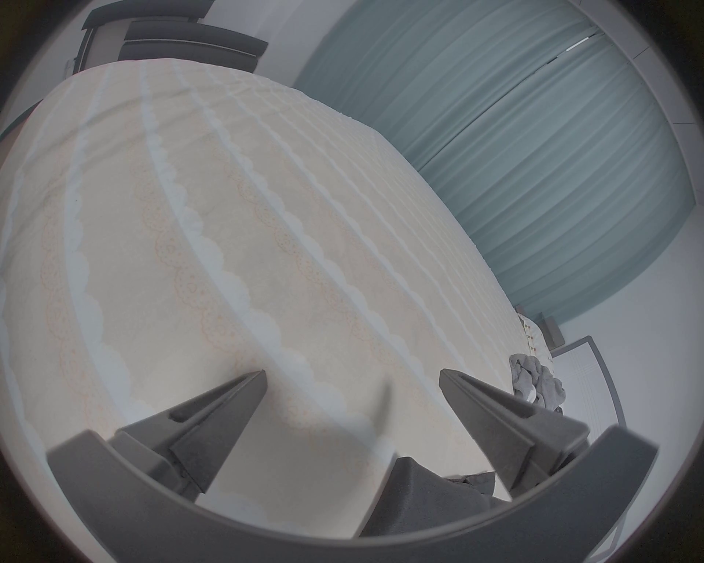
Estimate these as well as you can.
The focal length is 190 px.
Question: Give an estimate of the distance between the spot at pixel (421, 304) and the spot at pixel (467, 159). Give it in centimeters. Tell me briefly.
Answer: Best guess: 136.1 centimetres.

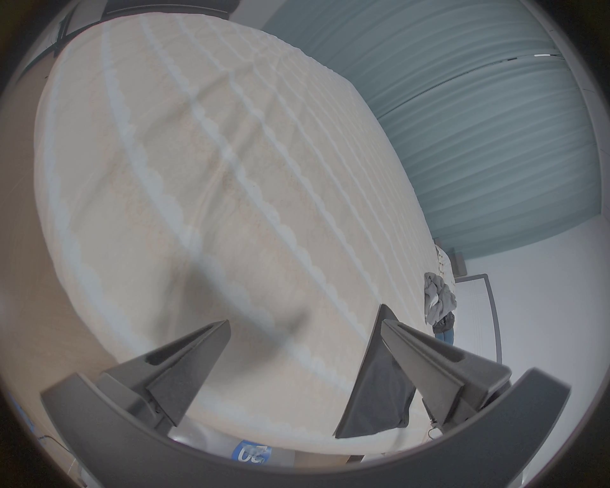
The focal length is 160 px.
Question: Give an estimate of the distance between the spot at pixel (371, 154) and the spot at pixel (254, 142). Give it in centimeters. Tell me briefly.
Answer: Best guess: 44.1 centimetres.

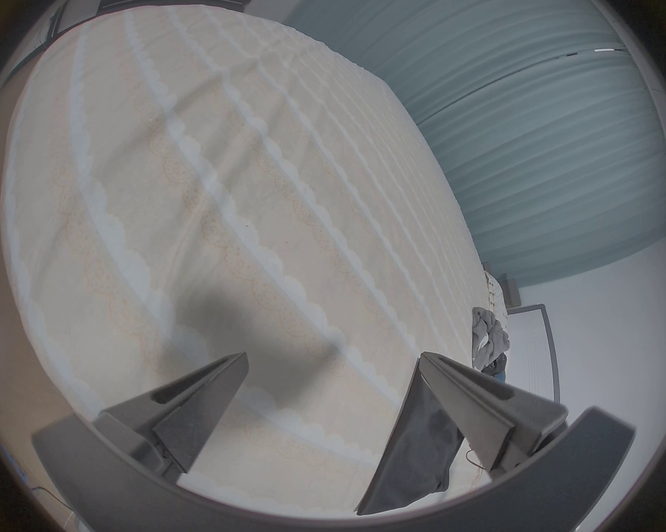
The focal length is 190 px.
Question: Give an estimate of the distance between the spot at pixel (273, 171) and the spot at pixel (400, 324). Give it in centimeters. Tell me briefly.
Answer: Best guess: 22.9 centimetres.

